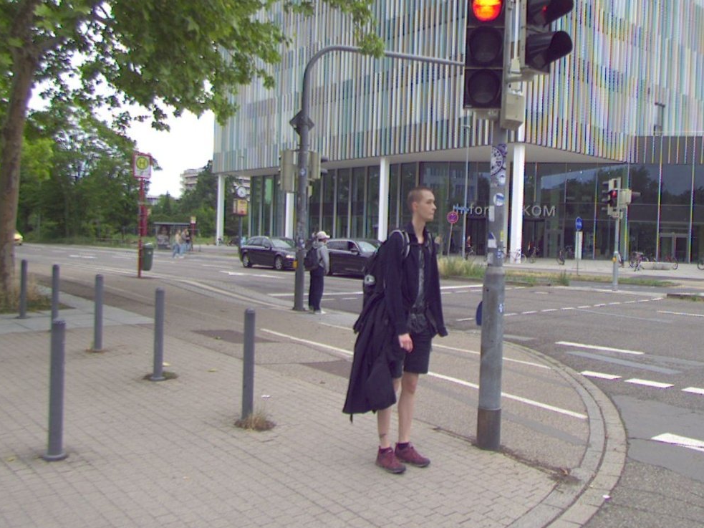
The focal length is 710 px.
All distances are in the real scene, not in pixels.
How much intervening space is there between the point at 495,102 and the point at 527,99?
0.31 meters

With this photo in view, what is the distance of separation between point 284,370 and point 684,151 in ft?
184

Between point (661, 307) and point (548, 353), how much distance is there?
7.72 meters

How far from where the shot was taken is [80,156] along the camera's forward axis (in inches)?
3199

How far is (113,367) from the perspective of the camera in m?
7.25

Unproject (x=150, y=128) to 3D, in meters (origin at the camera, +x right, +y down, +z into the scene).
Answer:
(-4.79, -3.14, 17.47)

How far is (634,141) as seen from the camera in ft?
185

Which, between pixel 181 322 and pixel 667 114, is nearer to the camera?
pixel 181 322

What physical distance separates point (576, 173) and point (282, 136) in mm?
28983

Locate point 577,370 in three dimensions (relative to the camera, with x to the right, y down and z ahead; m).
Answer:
(2.79, 1.26, 8.59)

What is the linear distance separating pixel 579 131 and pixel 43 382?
1978 inches

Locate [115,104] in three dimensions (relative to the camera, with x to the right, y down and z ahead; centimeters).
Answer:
(-575, -377, 1787)

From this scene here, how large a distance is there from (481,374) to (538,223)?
67830mm

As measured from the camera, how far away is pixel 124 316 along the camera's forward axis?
11.3 meters

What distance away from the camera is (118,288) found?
16232 millimetres

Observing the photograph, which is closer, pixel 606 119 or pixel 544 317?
pixel 544 317

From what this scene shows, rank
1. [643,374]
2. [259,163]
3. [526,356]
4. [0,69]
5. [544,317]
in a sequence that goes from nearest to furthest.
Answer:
[0,69] → [643,374] → [526,356] → [544,317] → [259,163]

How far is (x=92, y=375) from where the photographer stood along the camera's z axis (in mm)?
6955

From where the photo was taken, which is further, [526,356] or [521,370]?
[526,356]

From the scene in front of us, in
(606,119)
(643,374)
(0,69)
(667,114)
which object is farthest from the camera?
(667,114)

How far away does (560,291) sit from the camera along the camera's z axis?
68.6 ft

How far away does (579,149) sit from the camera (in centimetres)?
5169

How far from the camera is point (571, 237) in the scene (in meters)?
58.3
